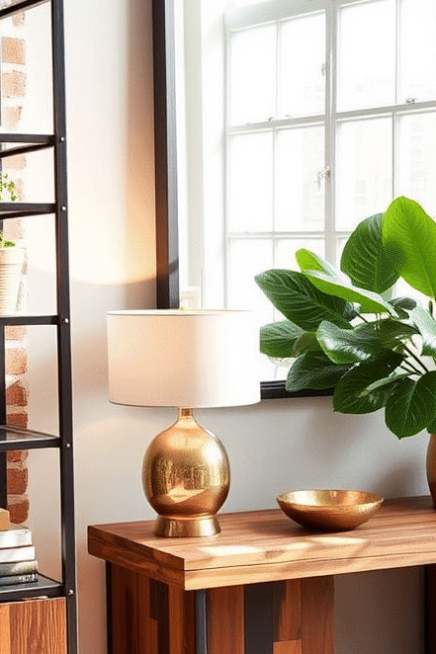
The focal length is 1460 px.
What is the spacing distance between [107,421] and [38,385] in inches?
8.5

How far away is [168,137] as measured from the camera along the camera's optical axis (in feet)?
11.5

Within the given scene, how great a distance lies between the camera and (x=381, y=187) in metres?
3.87

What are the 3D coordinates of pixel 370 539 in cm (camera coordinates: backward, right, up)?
(-330, 34, -48)

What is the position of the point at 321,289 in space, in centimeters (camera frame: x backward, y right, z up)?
(-356, 25, 9)

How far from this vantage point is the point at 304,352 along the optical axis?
3.59 m

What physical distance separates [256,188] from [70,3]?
0.66 meters

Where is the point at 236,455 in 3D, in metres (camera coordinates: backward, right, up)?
(-3.73, 0.05, -0.33)

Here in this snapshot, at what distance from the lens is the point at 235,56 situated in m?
3.63

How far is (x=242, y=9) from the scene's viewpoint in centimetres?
363

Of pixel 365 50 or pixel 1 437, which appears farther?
pixel 365 50

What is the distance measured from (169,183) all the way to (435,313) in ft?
2.89

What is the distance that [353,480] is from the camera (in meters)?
3.91

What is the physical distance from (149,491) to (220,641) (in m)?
0.37

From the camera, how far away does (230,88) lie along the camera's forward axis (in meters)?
3.63

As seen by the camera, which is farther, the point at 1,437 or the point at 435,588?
the point at 435,588

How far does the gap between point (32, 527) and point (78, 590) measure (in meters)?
0.22

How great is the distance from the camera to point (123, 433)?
11.6 ft

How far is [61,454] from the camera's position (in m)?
2.96

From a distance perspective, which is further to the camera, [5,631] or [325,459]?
[325,459]

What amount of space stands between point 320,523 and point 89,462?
0.58 meters
